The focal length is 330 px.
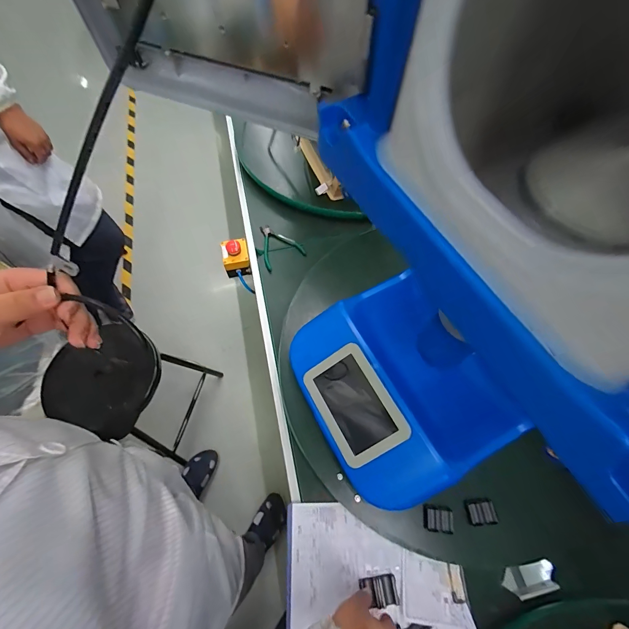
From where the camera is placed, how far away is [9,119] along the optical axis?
771 millimetres

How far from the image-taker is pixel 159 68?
0.403 metres

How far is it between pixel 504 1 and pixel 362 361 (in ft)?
1.571

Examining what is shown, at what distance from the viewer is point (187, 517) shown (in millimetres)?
411

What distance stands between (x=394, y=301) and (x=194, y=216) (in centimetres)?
165.7

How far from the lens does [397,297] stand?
673 millimetres

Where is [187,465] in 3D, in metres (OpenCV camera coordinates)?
(-0.438, 0.520, 1.128)

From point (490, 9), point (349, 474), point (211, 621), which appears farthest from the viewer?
point (349, 474)

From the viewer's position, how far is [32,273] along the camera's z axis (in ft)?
0.989

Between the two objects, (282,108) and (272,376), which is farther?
(272,376)

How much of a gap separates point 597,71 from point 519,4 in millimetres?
103

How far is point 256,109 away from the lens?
0.384 meters

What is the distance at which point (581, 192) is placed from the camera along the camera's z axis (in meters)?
0.233

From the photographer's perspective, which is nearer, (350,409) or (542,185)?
(542,185)

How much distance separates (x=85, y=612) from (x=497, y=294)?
314 mm

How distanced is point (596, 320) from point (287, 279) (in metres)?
0.697

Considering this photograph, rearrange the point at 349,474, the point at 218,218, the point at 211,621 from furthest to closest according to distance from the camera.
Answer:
the point at 218,218
the point at 349,474
the point at 211,621

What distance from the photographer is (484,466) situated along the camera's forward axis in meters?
0.595

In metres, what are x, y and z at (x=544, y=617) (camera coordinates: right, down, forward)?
(0.358, 0.473, 0.510)

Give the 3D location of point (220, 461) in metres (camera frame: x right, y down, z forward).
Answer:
(-0.351, 0.547, 1.217)

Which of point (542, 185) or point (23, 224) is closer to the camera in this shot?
point (542, 185)

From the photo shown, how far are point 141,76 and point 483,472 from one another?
805 millimetres

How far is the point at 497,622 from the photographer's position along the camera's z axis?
529 millimetres
